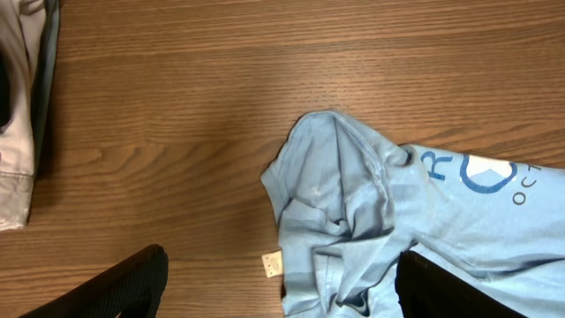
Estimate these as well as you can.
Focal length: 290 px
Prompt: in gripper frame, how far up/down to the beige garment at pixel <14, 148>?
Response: It's 0.8in down in the gripper's frame.

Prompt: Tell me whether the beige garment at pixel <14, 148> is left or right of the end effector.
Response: Left for the beige garment at pixel <14, 148>.

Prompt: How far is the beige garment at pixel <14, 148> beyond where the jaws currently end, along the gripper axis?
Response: Roughly 5.5in ahead of the tips.

